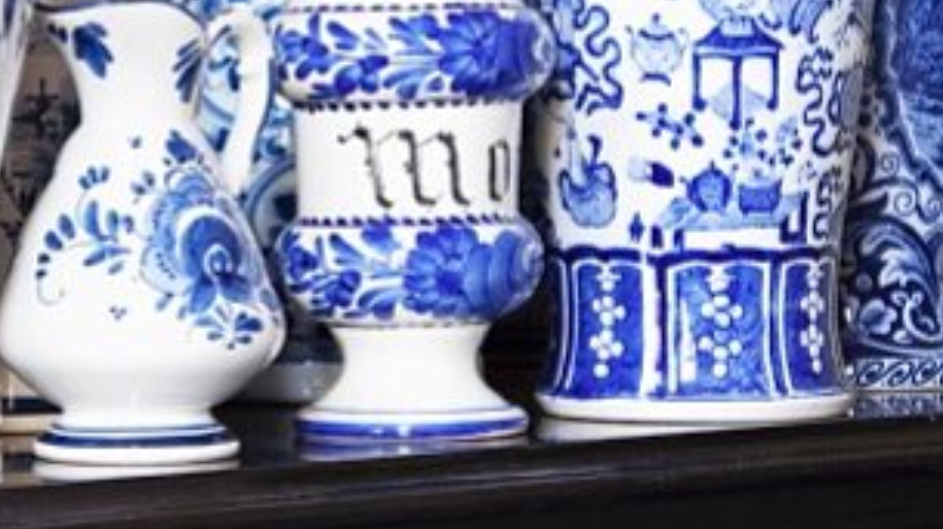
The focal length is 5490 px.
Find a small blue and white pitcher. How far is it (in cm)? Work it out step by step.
Position in the image: (143, 252)
Endpoints: (128, 471), (159, 7)
Size in pixels = √((159 − 128)² + (471 − 7)²) = 465 px
Actual size ≈ 13.5 cm
Distance from the camera = focal length × actual size / size in pixels = 5490 × 13.5 / 465 = 159.4 cm
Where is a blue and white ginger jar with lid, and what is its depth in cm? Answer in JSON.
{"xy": [697, 7], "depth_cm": 165.6}
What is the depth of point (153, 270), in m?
1.577
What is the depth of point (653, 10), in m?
1.659
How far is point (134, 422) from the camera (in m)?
1.569
